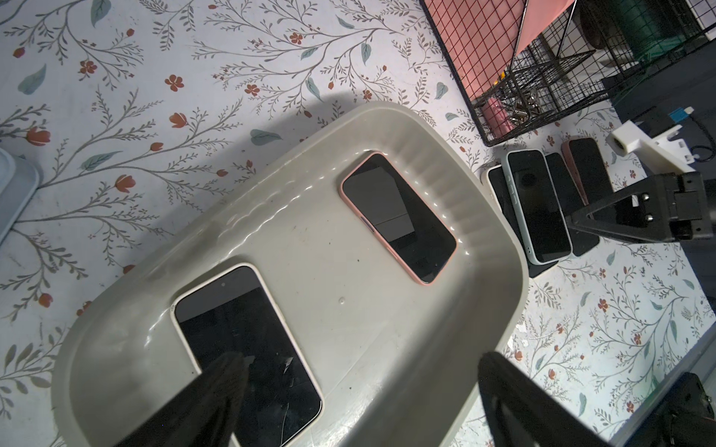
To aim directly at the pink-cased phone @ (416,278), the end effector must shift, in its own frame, down.
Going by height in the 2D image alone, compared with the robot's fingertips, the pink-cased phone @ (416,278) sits higher.
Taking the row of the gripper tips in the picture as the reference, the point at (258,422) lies below it.
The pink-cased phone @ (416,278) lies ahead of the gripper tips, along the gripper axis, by 0.16m.
